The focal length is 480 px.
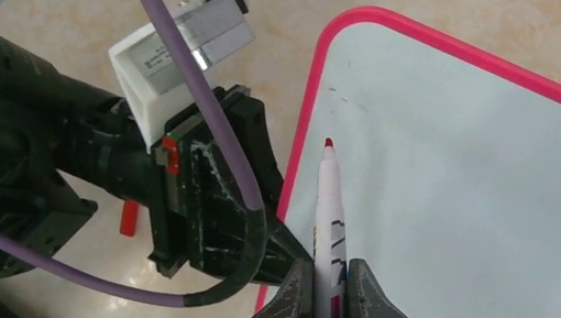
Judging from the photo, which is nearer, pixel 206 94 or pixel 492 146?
pixel 206 94

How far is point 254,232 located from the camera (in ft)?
0.646

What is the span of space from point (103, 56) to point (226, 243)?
30.3cm

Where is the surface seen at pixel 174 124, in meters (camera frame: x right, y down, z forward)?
(-0.051, -0.016, 0.247)

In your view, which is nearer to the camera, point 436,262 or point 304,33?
point 436,262

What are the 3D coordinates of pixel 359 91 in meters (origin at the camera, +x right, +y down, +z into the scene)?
(0.035, -0.029, 0.210)

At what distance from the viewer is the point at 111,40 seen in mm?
508

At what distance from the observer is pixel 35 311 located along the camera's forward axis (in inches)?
17.55

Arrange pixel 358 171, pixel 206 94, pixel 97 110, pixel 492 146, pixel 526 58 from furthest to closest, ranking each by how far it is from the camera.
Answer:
pixel 526 58, pixel 97 110, pixel 358 171, pixel 492 146, pixel 206 94

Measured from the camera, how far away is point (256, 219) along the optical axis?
0.638 ft

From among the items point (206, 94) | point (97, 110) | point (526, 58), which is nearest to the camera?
point (206, 94)

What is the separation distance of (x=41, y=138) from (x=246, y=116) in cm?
10.6

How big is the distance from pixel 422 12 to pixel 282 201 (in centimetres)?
28.4

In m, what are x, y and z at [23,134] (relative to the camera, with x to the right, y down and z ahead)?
(-0.125, -0.011, 0.254)

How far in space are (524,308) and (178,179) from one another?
0.629ft

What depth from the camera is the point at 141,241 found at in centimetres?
44.4

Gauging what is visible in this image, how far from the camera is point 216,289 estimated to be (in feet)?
0.751

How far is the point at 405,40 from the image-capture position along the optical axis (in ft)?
0.618

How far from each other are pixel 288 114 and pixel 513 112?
0.922 feet

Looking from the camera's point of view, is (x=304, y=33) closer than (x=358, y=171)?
No

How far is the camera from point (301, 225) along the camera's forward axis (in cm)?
26.9

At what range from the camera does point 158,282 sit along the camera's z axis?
0.430m

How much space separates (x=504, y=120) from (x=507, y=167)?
23mm
